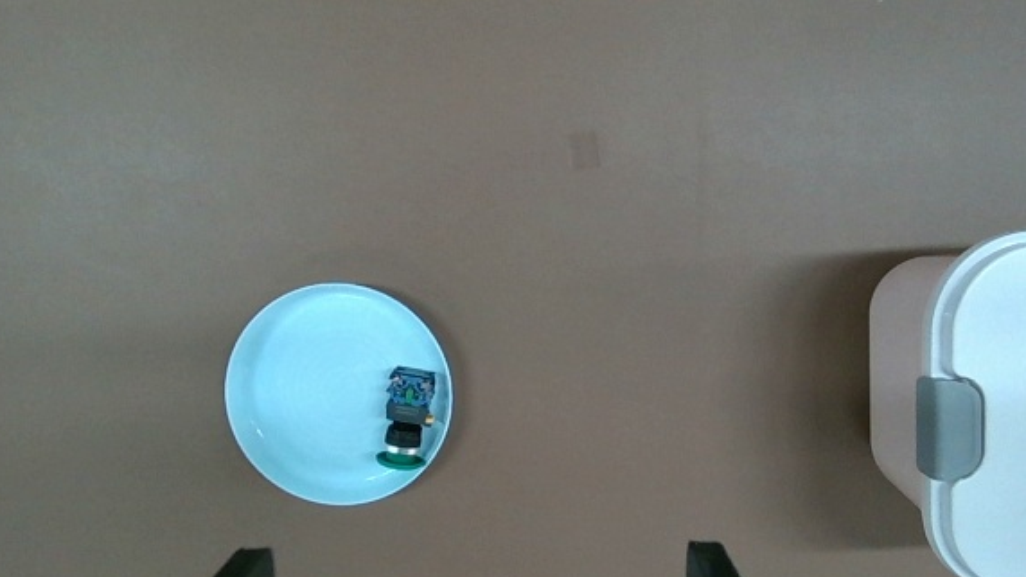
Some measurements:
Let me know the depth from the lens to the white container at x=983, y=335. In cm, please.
approximately 42.1 centimetres
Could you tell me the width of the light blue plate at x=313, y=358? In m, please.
approximately 0.184 metres
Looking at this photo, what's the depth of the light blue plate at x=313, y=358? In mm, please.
approximately 576 millimetres
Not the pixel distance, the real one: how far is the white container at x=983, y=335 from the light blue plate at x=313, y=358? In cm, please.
approximately 48.2 centimetres
